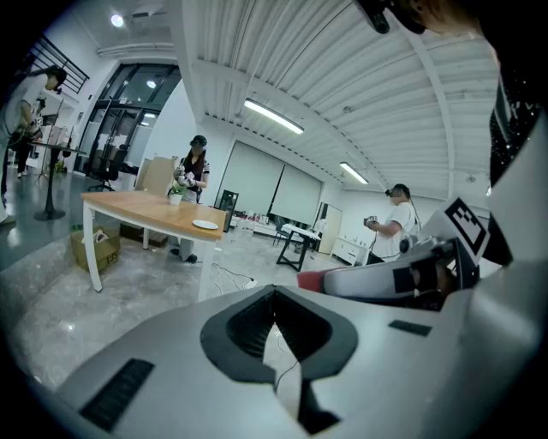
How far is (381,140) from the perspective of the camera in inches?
73.89

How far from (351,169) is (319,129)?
1.320m

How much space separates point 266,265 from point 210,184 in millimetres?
2804

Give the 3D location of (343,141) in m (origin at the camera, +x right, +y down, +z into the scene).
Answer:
(1.490, -1.715, 2.317)

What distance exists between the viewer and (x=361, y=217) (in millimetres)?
3984

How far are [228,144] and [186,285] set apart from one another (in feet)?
12.294

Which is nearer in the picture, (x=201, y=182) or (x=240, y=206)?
(x=201, y=182)

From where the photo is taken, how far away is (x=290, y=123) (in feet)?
6.731

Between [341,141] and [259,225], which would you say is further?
[259,225]

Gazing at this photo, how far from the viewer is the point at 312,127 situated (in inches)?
94.29

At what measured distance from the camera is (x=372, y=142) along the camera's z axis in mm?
2073

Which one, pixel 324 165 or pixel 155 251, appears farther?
pixel 324 165

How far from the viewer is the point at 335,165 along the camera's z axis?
3720 millimetres

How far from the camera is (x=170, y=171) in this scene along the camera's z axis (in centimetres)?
294.8

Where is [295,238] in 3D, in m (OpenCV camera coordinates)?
(0.766, 0.596, 4.502)

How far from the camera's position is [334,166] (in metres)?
3.870

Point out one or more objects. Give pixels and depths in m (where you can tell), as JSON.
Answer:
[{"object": "person", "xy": [189, 184], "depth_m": 1.317}, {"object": "cardboard box", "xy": [98, 247]}, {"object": "wooden table", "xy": [145, 210]}, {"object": "white plate", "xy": [205, 224], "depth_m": 0.750}]

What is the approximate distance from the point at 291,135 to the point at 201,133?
8.476 feet
